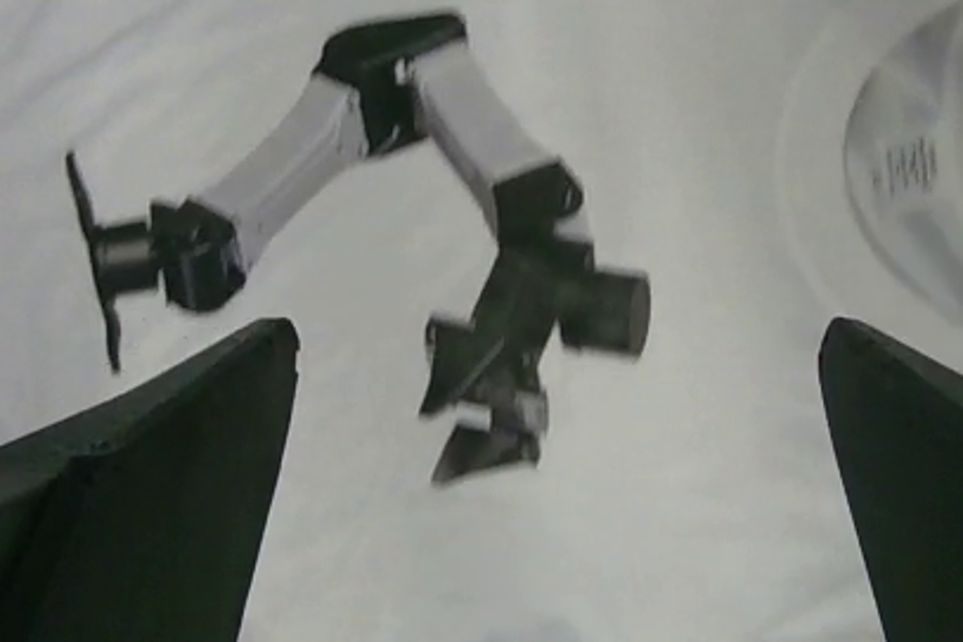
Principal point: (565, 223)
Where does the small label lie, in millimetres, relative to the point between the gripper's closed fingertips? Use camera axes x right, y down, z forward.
(130, -41, 199)
